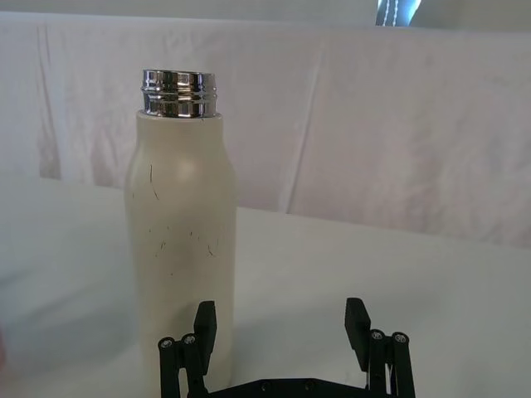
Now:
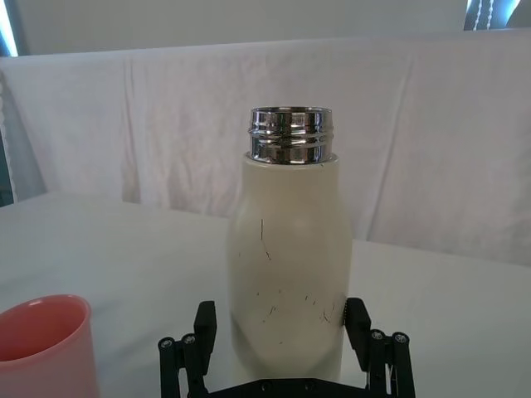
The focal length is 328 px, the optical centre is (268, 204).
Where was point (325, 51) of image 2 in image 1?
[247, 33]
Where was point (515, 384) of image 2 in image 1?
[387, 316]
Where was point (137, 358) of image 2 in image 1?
[50, 319]
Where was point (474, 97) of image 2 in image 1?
[376, 84]
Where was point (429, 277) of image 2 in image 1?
[335, 241]
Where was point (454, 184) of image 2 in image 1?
[360, 161]
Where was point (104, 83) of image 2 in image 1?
[13, 47]
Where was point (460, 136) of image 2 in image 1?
[365, 118]
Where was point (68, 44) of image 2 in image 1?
out of view
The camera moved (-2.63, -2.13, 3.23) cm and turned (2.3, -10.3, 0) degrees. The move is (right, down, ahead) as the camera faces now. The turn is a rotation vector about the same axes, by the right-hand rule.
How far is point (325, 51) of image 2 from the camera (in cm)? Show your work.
Match in image 1: (247, 33)
Lens distortion: small
Without the rotation = (247, 33) rotated by (-2.3, 10.3, 0) degrees = (306, 49)
Shift in x = 306 - 325 = -19 px
Pixels from centre = 306 - 268 = 38 px
Depth = (focal length · move right - pixels from centre · move ahead) / shift = (328 · (-2.63) - 38 · 3.23) / (-19) = (-862.64 - 122.74) / (-19) = -985.38 / (-19) = 51.9 cm
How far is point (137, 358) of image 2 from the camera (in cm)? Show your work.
Match in image 1: (50, 319)
Lens distortion: small
Without the rotation = (50, 319) rotated by (-2.3, 10.3, 0) degrees = (124, 322)
Shift in y = 322 - 358 = -36 px
Pixels from centre = 322 - 204 = 118 px
Depth = (focal length · move down - pixels from centre · move ahead) / shift = (328 · (-2.13) - 118 · 3.23) / (-36) = (-698.64 - 381.14) / (-36) = -1079.78 / (-36) = 30.0 cm
